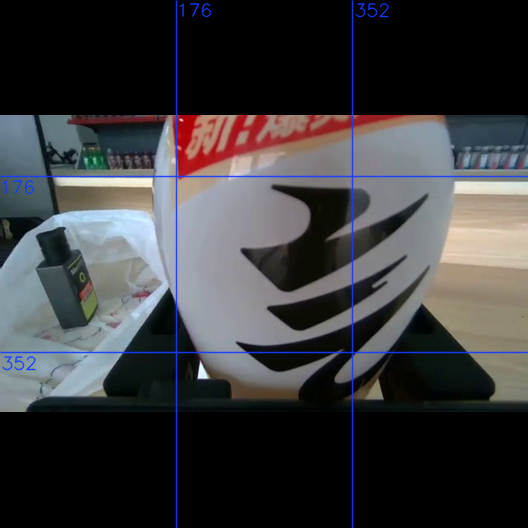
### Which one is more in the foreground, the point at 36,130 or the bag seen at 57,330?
bag seen at 57,330

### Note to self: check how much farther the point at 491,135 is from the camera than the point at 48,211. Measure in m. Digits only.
1.015

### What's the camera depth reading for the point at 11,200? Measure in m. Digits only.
0.598

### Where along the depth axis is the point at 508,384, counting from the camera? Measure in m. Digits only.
0.287

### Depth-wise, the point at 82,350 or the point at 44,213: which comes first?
point at 82,350

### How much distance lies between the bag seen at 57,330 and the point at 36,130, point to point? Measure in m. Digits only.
0.451

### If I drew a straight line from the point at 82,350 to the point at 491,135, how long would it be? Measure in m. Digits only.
2.224

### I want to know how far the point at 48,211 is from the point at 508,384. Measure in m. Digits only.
0.847

